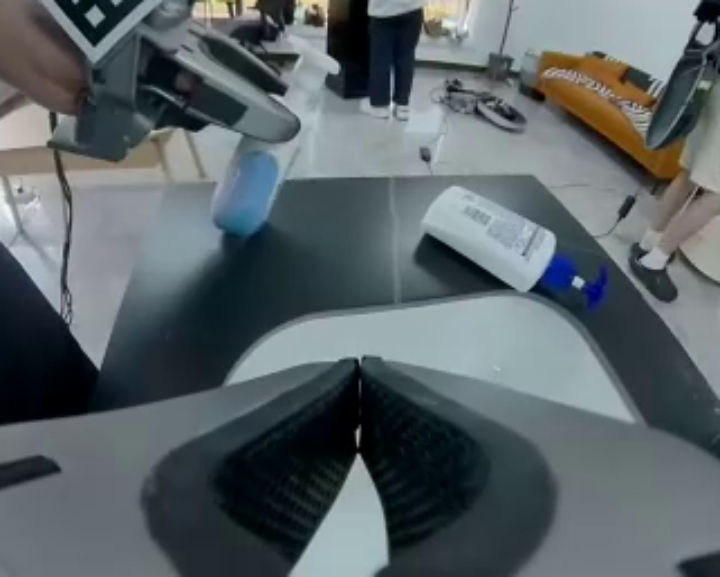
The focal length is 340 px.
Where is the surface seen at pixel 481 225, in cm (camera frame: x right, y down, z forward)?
(10.9, -5.3, 29.2)

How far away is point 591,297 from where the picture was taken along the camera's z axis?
0.274 m

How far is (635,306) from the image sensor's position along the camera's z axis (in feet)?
0.973

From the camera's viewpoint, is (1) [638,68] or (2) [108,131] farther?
(1) [638,68]

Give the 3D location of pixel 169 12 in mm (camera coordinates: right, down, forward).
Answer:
(-118, -156, 142)

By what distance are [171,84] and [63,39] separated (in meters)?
0.077

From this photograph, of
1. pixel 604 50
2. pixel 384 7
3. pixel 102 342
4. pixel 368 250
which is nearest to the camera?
pixel 368 250

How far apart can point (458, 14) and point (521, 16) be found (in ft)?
2.397

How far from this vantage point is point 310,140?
1.934 metres

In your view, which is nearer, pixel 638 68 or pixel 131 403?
pixel 131 403

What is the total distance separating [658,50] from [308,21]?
134.19 inches

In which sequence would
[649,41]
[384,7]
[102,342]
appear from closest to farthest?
[102,342], [384,7], [649,41]

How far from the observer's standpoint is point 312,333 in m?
0.268

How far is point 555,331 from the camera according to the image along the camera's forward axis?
11.64 inches

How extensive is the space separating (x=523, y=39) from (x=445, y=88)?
1503mm

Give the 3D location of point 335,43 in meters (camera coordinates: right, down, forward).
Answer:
(-0.203, -1.873, 2.167)

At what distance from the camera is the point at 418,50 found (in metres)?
2.998

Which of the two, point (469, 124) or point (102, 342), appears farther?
point (469, 124)

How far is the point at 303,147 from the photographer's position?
6.193 feet

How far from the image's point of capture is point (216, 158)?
175.1 cm

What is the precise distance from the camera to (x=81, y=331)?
100.6cm

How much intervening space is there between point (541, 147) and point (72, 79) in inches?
105.47

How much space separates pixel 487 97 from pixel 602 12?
1.715 m
